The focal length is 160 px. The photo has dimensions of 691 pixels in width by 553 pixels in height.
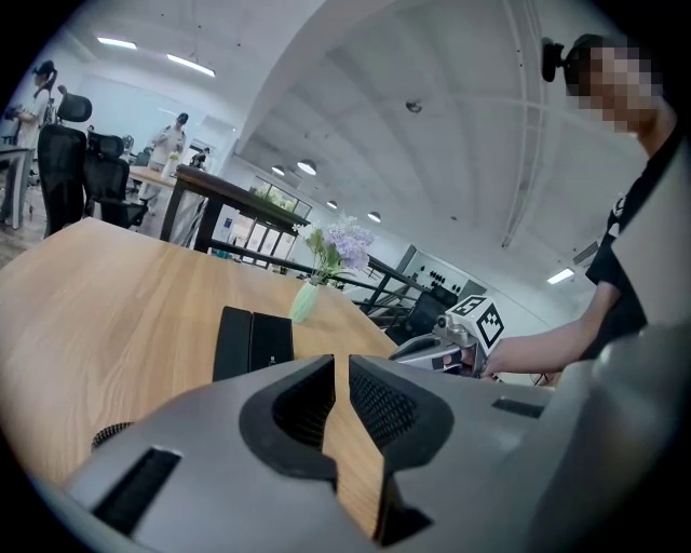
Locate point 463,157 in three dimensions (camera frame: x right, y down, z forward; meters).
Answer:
(2.255, -2.274, 2.268)

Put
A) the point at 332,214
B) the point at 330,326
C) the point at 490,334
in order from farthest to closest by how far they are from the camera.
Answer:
the point at 332,214 → the point at 330,326 → the point at 490,334

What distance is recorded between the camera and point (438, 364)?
0.620ft

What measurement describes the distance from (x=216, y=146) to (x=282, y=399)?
5.432m

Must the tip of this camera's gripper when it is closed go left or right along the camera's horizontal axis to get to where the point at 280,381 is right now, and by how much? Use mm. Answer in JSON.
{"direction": "left", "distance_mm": 42}

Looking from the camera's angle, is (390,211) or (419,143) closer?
(419,143)

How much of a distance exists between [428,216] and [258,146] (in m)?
6.377

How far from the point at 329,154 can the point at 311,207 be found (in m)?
2.819

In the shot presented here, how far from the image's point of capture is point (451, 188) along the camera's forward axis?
3.259m

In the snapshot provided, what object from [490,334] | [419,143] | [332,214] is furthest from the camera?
[332,214]

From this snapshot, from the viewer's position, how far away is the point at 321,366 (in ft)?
0.312

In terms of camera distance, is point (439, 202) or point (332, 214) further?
point (332, 214)

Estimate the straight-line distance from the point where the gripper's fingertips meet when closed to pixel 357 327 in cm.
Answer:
54.9

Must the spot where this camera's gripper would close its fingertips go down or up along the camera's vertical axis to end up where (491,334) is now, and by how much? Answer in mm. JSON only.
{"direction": "down", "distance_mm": 38}

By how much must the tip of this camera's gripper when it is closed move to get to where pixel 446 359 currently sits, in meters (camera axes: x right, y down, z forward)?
(0.133, 0.061, 0.081)

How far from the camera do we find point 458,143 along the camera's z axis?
2068 mm

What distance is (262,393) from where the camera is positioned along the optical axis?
62 mm

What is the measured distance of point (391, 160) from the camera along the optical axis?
3.516m

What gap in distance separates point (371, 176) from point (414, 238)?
8.301 feet

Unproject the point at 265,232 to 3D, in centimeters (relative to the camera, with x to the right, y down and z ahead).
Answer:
(-298.9, -165.8, 566.3)

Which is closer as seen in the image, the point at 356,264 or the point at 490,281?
the point at 356,264

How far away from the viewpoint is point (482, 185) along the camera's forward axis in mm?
2549

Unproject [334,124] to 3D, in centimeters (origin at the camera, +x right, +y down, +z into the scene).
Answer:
(-25.1, -361.9, 303.9)

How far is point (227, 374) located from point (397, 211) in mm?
6313

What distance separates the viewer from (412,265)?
6.320 metres

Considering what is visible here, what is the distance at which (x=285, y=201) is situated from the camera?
6.511 metres

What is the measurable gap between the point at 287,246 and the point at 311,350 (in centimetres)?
616.3
